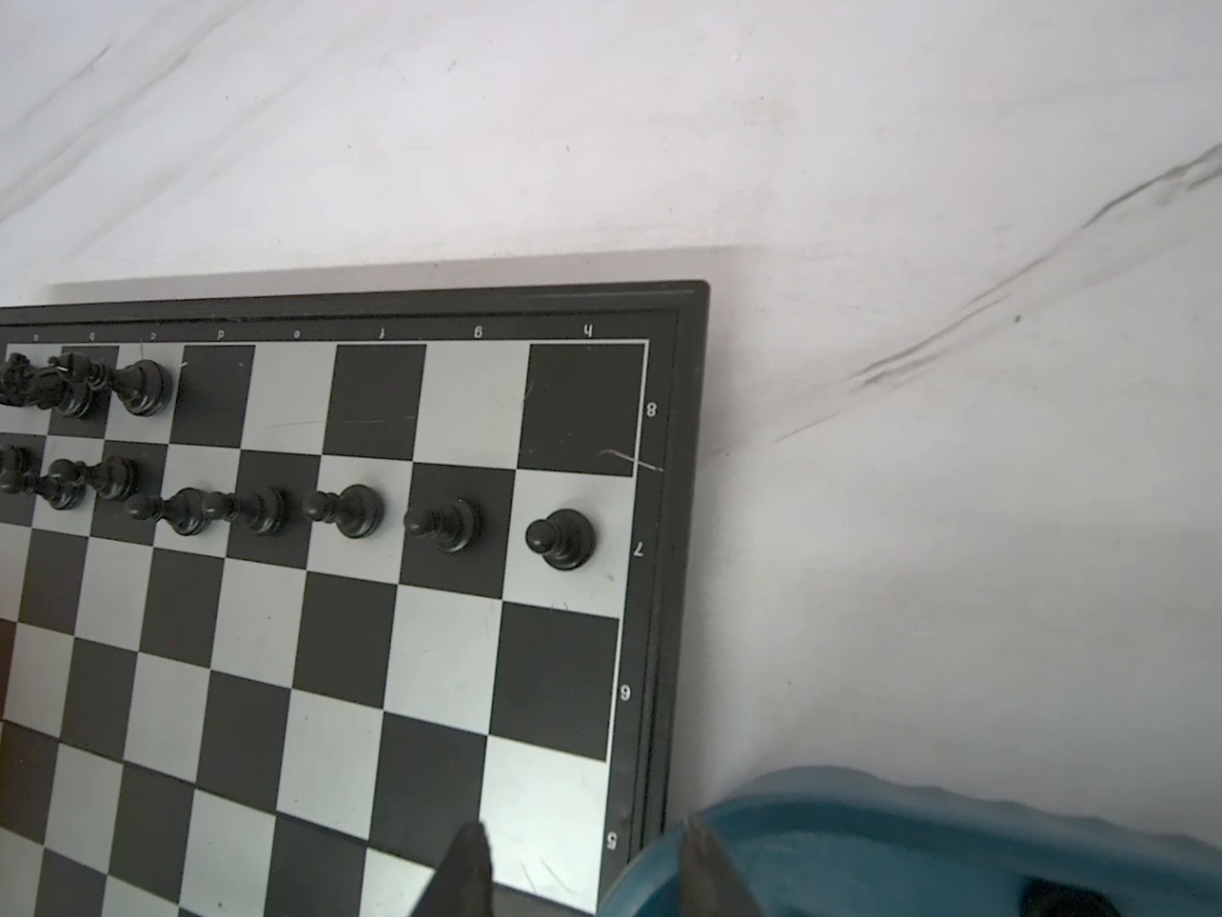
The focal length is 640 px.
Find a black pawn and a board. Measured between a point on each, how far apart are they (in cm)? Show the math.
Black pawn: at (351, 510), depth ≈ 19.3 cm
Board: at (225, 721), depth ≈ 21.4 cm
Difference across the image ≈ 8.3 cm
Depth difference = 21.4 - 19.3 = 2.1 cm
Straight-line distance = √(difference across the image² + depth difference²) = √(8.3² + 2.1²) = 8.6 cm
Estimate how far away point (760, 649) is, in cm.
17.7
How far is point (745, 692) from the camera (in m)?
0.177
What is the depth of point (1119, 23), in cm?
16.2
